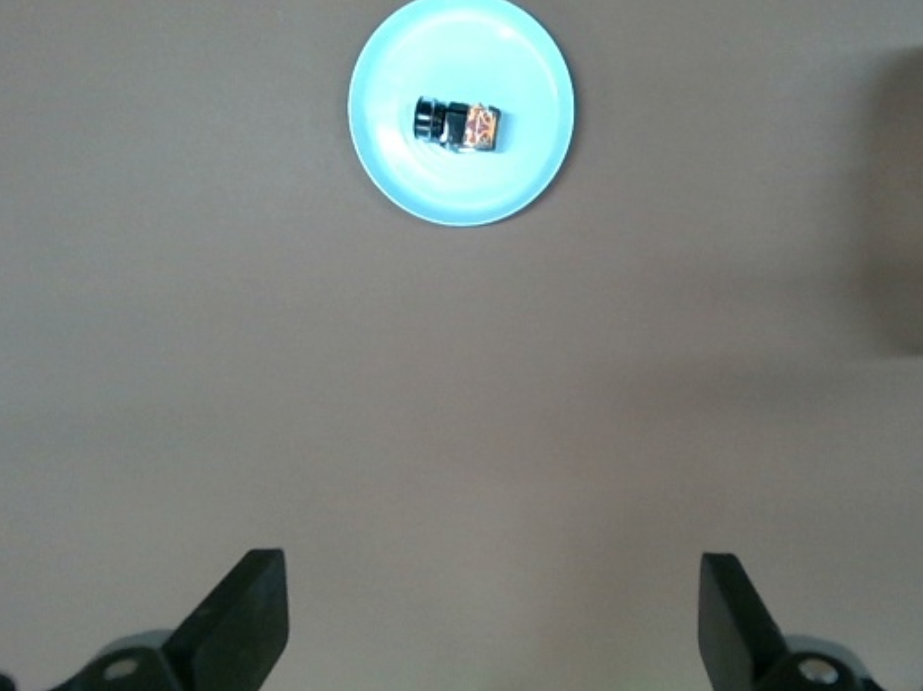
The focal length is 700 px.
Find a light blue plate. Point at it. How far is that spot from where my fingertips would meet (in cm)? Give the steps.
Where the fingertips would meet: pixel (493, 591), depth ≈ 16.4 cm
Light blue plate: pixel (469, 47), depth ≈ 57.4 cm
Forward = object depth - fingertip depth = 57.4 - 16.4 = 41.0 cm
Right of the fingertips ≈ -4.6 cm
Down from the fingertips ≈ -29.1 cm
Distance = √(forward² + right² + down²) = √(41.0² + (-4.6)² + (-29.1)²) = 50.5 cm
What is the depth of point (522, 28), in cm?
56.2
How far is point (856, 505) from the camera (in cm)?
63.7
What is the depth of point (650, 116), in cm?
58.3
